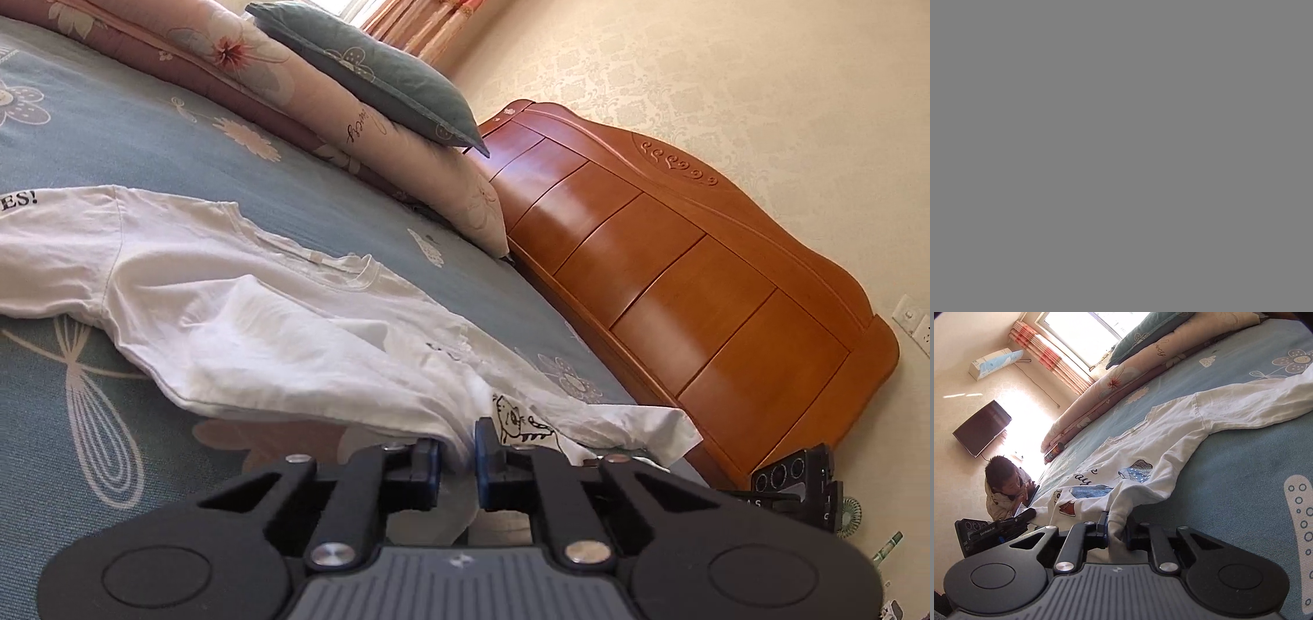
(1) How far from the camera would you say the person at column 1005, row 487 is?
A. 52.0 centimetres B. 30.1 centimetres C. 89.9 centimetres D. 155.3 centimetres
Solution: C.
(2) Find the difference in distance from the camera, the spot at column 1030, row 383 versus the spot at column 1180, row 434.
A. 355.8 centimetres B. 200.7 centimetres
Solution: B.
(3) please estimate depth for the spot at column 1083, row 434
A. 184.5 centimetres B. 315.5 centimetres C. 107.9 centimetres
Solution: C.
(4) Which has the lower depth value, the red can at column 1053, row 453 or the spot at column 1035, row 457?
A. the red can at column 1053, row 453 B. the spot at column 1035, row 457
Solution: A.
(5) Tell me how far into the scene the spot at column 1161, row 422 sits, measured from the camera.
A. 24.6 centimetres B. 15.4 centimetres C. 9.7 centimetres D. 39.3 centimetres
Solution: D.
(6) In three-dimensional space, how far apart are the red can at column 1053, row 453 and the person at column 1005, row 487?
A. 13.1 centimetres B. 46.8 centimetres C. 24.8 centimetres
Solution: B.
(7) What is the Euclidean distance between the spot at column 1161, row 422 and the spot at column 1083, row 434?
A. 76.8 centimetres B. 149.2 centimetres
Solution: A.
